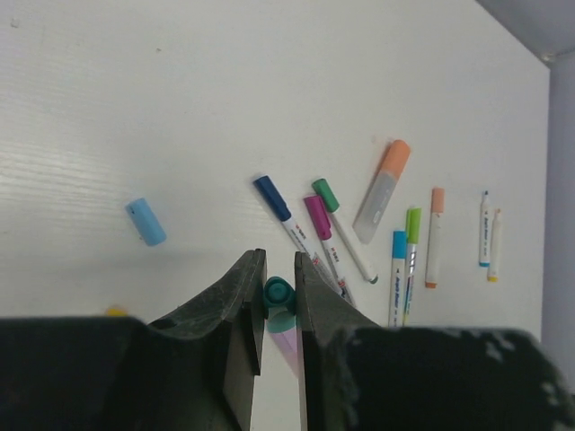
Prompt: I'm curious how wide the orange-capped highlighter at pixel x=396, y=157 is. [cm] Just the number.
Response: 2.2

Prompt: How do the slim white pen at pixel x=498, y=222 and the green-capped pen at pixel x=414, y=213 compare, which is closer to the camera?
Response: green-capped pen

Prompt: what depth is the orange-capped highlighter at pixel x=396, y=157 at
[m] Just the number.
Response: 0.361

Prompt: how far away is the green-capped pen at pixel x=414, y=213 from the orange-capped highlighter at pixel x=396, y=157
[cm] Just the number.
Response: 7.3

